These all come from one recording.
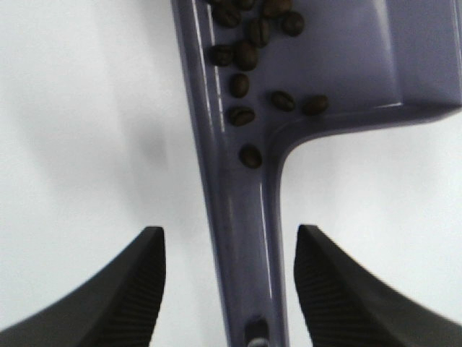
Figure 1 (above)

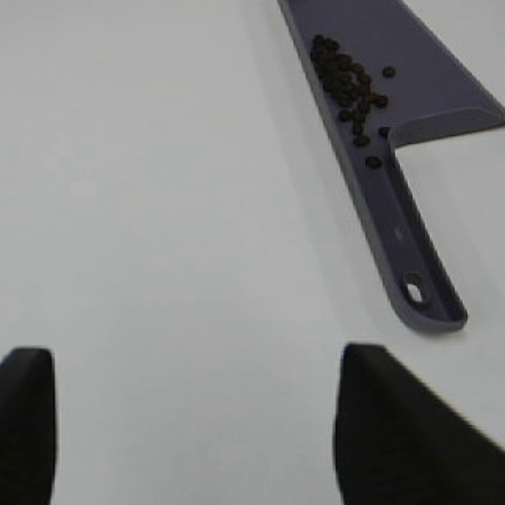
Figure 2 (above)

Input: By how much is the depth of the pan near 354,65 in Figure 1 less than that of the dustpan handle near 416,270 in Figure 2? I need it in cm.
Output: 28.1 cm
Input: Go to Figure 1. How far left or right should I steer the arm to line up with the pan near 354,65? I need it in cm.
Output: 5.2 cm right
